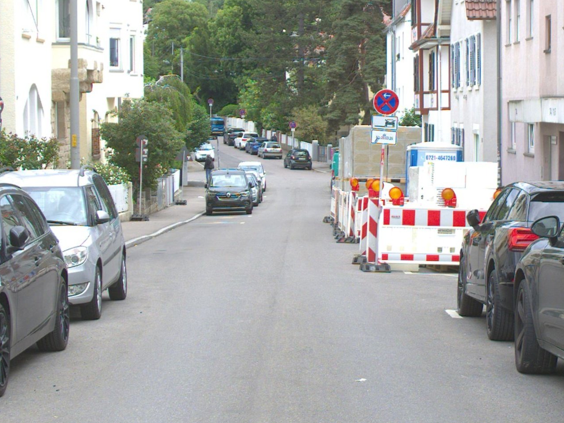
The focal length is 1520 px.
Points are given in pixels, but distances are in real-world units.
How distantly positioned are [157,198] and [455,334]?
135 feet

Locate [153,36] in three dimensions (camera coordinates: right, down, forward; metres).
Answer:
(-5.67, -7.65, 66.88)

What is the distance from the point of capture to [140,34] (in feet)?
202

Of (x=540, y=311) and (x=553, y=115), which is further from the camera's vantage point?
(x=553, y=115)

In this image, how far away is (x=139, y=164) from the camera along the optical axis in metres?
56.0

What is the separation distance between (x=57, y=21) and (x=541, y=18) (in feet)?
52.6

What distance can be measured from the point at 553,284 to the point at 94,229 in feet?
21.6

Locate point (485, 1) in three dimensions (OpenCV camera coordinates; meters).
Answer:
(6.18, -6.34, 46.09)

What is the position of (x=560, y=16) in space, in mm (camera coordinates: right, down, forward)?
(6329, -4404, 34404)

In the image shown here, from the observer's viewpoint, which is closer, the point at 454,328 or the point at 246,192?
the point at 454,328

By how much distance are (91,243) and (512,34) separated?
28.0 m

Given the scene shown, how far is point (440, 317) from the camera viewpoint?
1677 centimetres

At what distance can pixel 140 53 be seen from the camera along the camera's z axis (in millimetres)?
61719

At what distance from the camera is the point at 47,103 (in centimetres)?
4519

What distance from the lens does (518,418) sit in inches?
379

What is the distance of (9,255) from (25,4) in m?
31.6

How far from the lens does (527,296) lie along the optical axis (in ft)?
39.1

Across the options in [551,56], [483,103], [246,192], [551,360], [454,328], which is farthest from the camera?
[246,192]

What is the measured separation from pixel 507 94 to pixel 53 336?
117 ft

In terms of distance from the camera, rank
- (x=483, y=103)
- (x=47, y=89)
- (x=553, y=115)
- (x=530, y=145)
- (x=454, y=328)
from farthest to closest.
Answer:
(x=483, y=103), (x=47, y=89), (x=530, y=145), (x=553, y=115), (x=454, y=328)

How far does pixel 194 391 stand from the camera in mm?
10628

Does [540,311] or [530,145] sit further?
[530,145]

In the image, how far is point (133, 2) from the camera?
61250 millimetres
